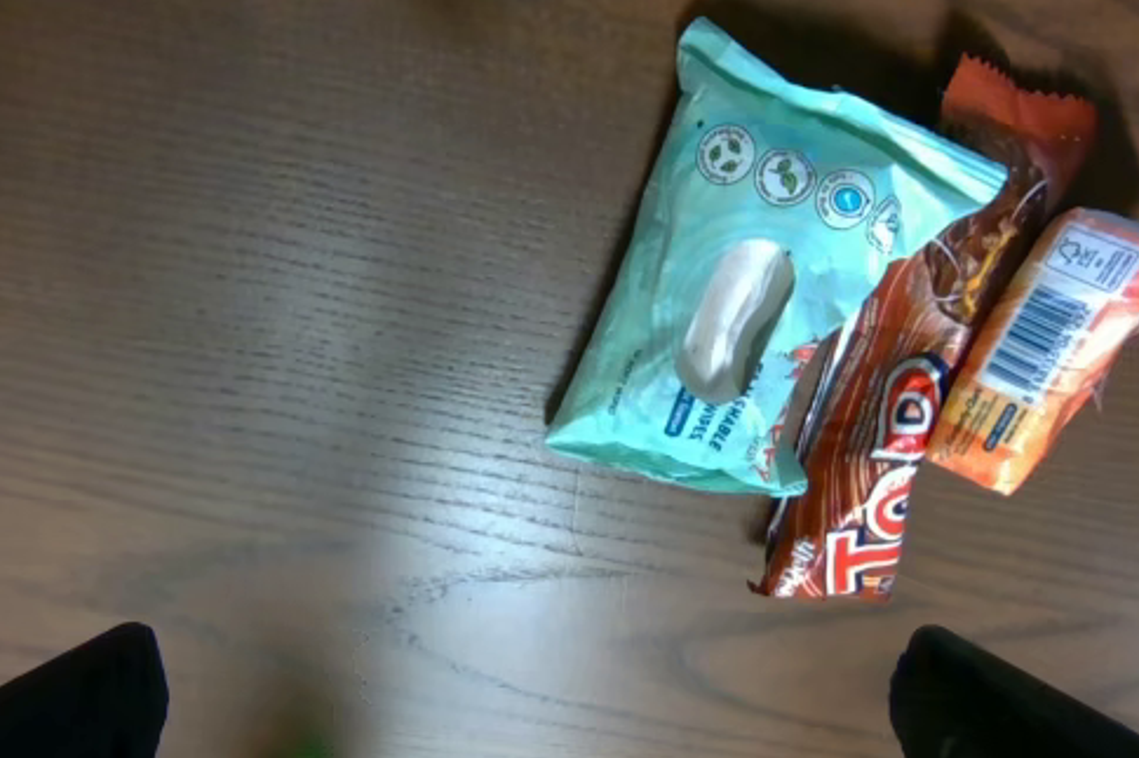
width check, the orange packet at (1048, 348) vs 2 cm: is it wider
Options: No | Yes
Yes
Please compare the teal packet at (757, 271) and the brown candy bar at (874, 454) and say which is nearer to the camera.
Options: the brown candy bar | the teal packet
the teal packet
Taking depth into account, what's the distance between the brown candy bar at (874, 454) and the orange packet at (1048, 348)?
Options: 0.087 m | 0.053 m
0.053 m
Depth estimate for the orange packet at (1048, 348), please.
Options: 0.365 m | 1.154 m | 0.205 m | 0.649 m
0.205 m
